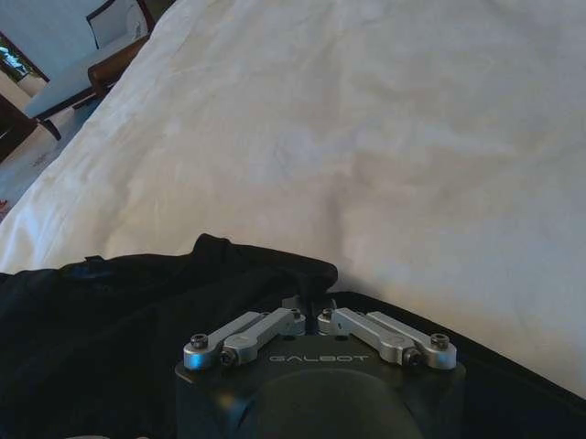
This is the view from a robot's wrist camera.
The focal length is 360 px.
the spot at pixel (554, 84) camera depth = 273 millimeters
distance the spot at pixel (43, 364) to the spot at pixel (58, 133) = 3938 millimeters
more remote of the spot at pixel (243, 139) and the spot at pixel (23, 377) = the spot at pixel (243, 139)
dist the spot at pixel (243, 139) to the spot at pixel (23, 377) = 301 millimeters
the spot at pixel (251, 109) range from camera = 462 millimeters
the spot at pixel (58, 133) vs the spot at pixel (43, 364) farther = the spot at pixel (58, 133)
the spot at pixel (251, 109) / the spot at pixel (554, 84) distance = 318 millimeters
